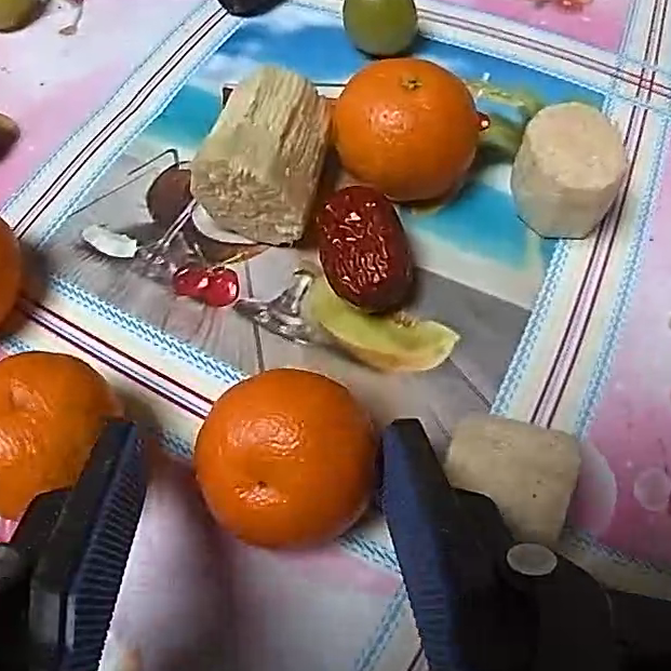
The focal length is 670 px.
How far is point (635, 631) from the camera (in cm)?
6.2
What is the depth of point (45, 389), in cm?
12.4
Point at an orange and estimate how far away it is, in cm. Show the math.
Position in the image: (282, 463)
Edges: (193, 453), (374, 465)
Apparent span = sqrt((374 - 193)**2 + (465 - 453)**2) = 181 px
True span ~ 3.2 cm
Depth = focal length * true span / apparent span = 670 * 3.2 / 181 = 11.8 cm
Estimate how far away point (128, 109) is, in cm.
20.7
